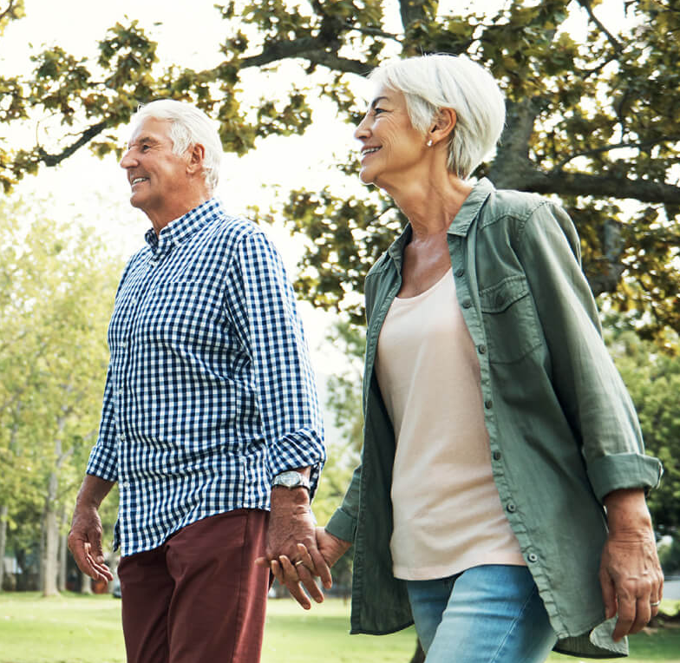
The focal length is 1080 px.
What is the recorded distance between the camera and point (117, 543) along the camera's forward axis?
3851mm

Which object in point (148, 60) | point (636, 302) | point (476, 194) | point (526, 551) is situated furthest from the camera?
point (636, 302)

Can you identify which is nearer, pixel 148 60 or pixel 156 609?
pixel 156 609

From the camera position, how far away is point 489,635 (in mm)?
2480

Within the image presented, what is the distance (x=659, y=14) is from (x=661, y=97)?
1.33 metres

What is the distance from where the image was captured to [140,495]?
3650 millimetres

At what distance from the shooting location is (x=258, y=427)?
3636 mm

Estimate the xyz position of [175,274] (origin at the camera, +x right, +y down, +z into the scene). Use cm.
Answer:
(-58, -20, 385)

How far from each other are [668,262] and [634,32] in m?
2.89

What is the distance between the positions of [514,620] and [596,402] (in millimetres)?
546

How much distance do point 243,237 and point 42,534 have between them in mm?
51223

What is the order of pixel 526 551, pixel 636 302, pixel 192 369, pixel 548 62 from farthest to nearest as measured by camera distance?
pixel 636 302 > pixel 548 62 > pixel 192 369 > pixel 526 551

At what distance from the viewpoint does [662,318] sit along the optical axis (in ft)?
42.4

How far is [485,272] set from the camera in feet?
9.15

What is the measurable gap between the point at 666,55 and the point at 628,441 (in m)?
8.14

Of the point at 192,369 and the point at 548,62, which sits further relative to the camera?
the point at 548,62

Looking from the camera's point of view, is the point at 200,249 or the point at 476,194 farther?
the point at 200,249

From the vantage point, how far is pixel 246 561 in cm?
342

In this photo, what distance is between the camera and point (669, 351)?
13.8 metres

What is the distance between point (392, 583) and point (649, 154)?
863 centimetres

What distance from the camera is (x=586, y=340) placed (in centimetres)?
261

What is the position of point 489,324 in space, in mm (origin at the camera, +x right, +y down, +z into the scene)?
(376, -18, 2721)

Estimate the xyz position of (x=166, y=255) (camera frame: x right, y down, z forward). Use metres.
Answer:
(-0.65, -0.28, 4.06)
